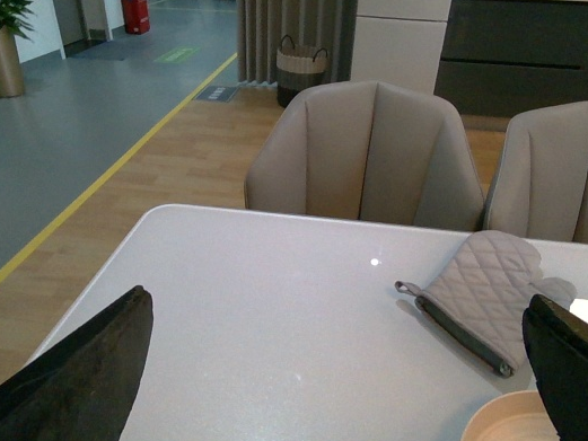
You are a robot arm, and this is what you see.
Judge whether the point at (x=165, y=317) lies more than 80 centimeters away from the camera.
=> No.
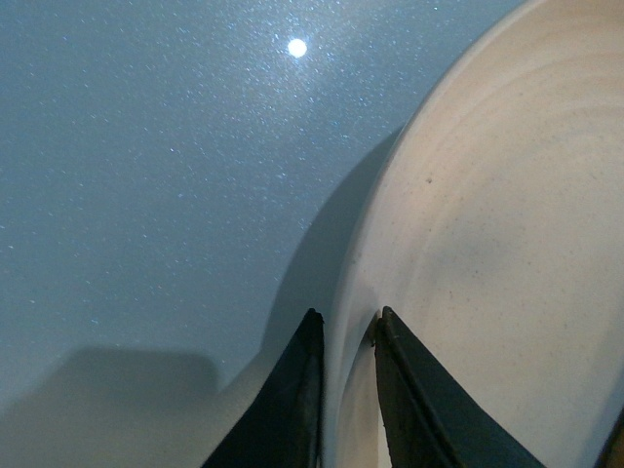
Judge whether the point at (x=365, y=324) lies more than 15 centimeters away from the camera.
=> No.
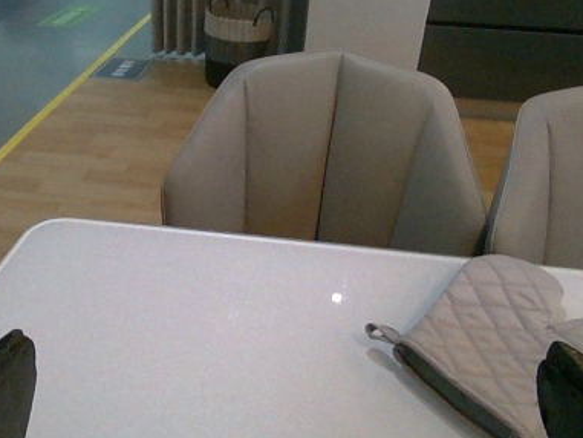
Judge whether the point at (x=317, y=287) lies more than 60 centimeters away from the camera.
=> Yes.
